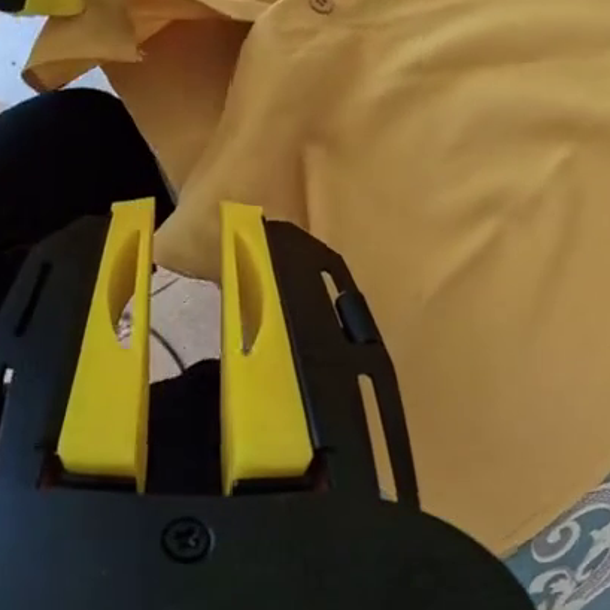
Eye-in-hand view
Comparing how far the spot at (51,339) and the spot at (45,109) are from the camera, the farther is the spot at (45,109).
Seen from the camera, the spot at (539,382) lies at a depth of 228 millimeters.
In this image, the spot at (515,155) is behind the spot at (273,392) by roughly 146 millimeters.
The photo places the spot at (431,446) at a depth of 234 millimeters.
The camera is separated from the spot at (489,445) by 231 millimeters.
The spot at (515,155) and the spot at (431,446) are 166 millimeters apart.
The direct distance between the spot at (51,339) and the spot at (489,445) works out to 234 millimeters.
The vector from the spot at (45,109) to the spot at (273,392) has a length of 292 millimeters.
